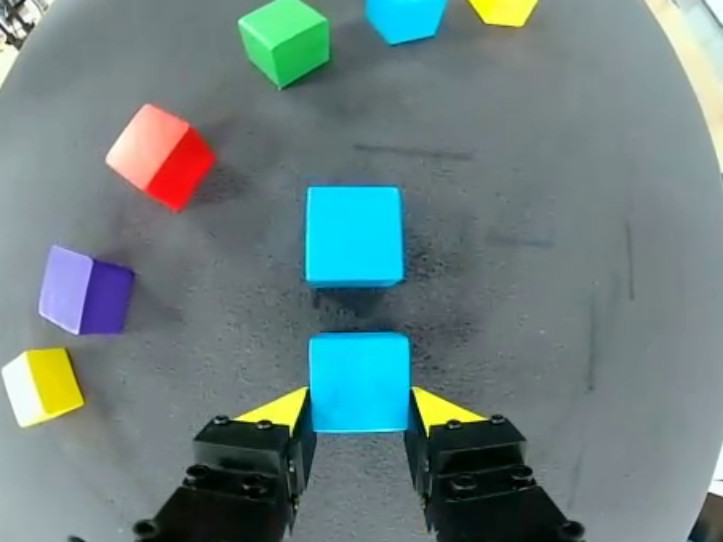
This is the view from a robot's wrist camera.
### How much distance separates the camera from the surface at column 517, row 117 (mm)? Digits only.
147

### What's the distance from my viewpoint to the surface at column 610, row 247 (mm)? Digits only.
142

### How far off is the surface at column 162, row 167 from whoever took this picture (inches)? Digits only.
4.1

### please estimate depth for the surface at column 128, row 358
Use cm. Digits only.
12.1

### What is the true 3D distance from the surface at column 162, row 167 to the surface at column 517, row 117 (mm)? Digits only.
164

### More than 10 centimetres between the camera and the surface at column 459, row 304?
Yes

